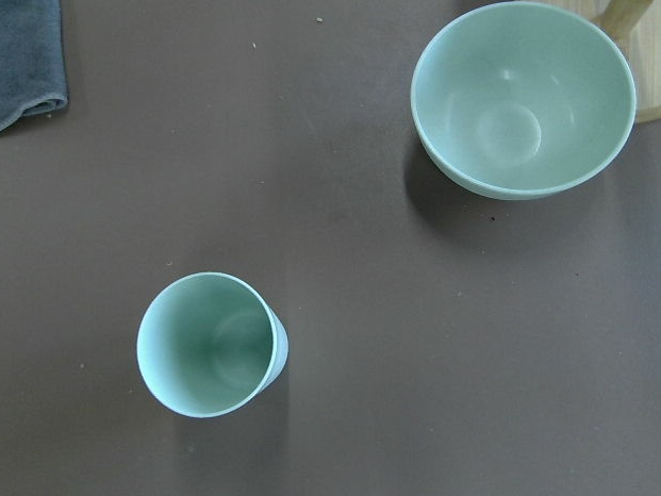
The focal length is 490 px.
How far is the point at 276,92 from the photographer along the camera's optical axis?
38.9cm

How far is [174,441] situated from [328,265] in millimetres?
159

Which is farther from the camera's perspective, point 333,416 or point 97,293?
point 97,293

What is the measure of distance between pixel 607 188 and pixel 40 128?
441 millimetres

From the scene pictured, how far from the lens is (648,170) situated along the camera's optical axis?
339 millimetres

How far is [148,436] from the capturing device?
337 mm

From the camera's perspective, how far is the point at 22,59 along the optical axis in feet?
1.357

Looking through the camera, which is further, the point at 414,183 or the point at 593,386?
the point at 414,183

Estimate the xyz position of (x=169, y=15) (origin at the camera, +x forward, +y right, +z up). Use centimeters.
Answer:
(41.9, -13.7, 19.8)

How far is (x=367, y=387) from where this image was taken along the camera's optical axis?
1.074 feet

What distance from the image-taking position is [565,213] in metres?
0.339

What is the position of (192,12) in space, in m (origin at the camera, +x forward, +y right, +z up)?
(0.417, -0.117, 0.200)

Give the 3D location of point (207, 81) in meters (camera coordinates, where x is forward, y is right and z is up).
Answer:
(0.399, -0.100, 0.135)

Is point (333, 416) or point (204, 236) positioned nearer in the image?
point (333, 416)

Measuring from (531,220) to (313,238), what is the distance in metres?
0.153

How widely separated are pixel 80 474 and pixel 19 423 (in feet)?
0.196

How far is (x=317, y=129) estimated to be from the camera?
1.237 feet

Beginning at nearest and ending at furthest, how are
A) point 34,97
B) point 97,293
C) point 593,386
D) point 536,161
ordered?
point 593,386
point 536,161
point 97,293
point 34,97

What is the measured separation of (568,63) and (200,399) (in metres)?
0.317

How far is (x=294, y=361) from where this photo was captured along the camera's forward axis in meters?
0.338

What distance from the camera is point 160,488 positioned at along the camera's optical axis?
0.328m

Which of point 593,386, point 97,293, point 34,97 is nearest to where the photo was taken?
point 593,386

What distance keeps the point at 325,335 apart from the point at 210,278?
10.0 cm
